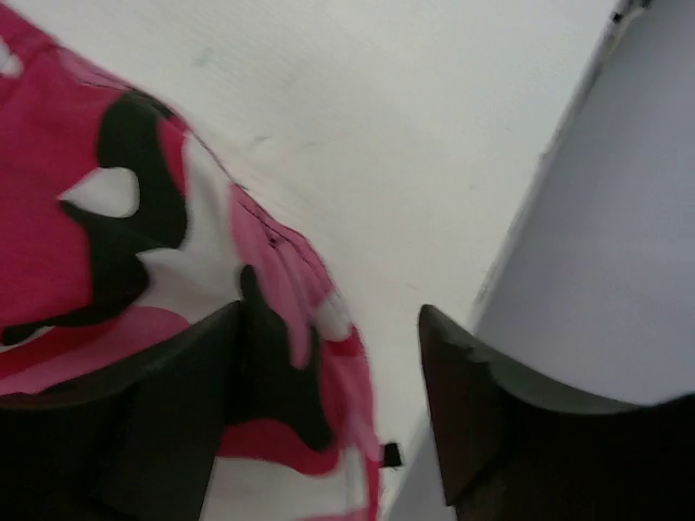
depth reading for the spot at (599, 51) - 28.6 centimeters
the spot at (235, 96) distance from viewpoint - 20.4 centimeters
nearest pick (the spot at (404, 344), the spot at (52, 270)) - The spot at (52, 270)
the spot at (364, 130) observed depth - 23.0 centimeters
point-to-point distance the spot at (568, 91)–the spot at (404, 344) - 19.9 centimeters
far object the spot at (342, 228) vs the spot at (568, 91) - The spot at (568, 91)
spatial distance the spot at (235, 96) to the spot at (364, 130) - 6.9 centimeters
